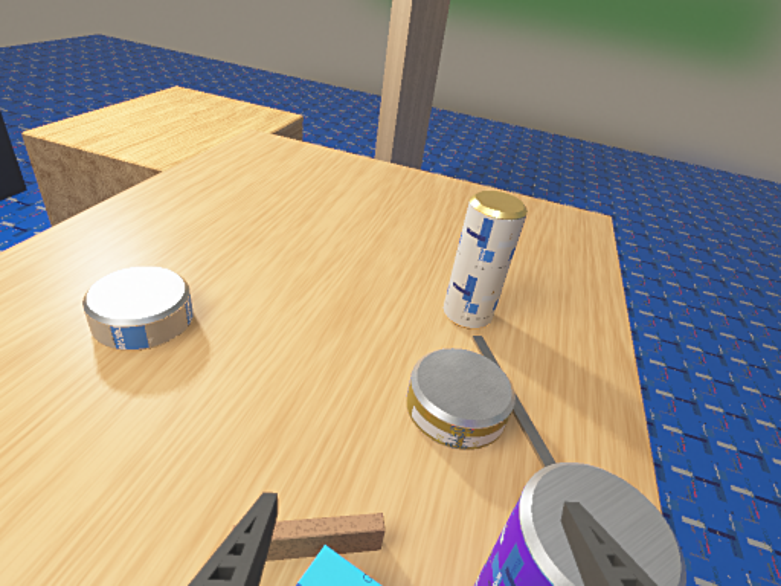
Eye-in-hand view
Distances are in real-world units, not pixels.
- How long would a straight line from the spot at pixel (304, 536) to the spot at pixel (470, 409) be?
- roughly 0.148 m
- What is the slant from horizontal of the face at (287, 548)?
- roughly 90°
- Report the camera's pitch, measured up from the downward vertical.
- roughly 54°
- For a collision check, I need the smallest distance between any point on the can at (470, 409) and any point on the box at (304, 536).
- roughly 0.083 m
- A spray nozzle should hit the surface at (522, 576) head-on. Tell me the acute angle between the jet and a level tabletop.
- roughly 0°
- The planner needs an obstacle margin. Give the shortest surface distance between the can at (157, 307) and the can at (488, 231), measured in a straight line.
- roughly 0.248 m
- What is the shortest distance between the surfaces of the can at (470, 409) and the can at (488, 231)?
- roughly 0.065 m
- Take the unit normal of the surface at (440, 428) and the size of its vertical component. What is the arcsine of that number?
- roughly 1°
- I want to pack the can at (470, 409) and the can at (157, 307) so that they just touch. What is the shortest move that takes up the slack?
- roughly 0.208 m
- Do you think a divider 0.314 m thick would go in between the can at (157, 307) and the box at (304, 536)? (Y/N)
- N
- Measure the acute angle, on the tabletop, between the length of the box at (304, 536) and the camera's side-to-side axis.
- roughly 9°
